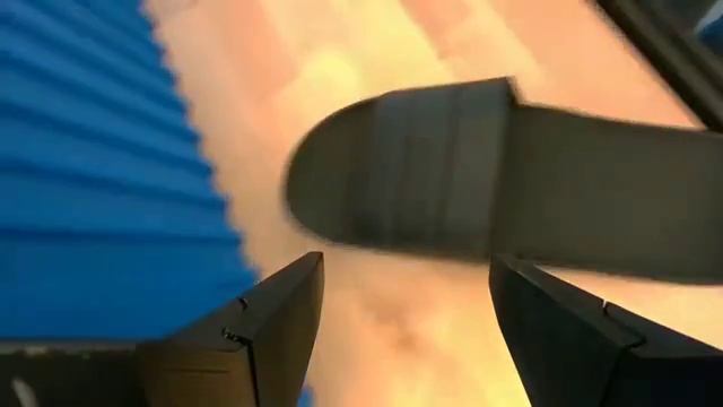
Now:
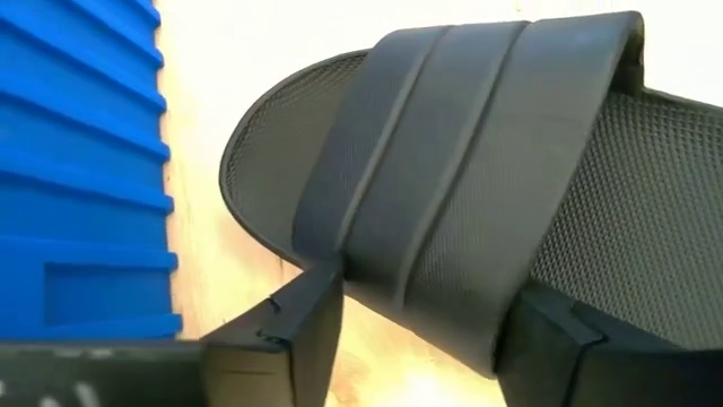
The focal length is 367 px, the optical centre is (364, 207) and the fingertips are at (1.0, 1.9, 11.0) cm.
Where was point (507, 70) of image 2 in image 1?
[456, 115]
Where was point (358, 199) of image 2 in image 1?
[397, 200]
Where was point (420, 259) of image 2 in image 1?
[437, 223]
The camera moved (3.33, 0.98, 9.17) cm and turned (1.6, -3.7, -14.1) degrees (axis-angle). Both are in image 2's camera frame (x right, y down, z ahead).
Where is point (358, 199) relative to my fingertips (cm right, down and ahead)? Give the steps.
Same point in image 1: (397, 200)
Lens distortion: small
Corrected for the turn = (397, 200) rotated by (-1.6, 3.7, 14.1) degrees = (420, 221)
Disparity in x = 420 − 358 = 62 px
Pixels from centre = 420 − 364 = 56 px
Depth = (focal length × move right − pixels from centre × move ahead) ÷ disparity = (367 × 3.33 − 56 × 9.17) ÷ 62 = (1222.11 − 513.52) ÷ 62 = 708.59 ÷ 62 = 11.4 cm
Right of the camera = (x − centre x) × depth ÷ focal length = (358 − 364) × 11.4 ÷ 367 = -0.2 cm
Down from the camera = (y − centre y) × depth ÷ focal length = (199 − 207) × 11.4 ÷ 367 = -0.2 cm
From the fingertips = (right, down, depth) − fingertips = (-0.2, -0.2, 11.4) − (1.0, 1.9, 11.0) = (-1.2, -2.1, 0.4) cm
Would the fingertips close on that exact spot? no
